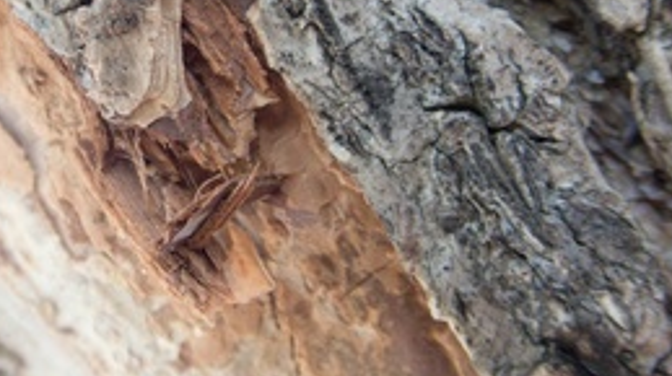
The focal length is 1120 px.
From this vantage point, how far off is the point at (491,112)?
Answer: 11.3 cm
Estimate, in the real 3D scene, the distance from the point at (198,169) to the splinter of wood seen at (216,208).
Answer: 0.5 cm
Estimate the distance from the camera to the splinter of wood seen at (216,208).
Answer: 12.2 cm
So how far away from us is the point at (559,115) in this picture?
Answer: 11.2 cm
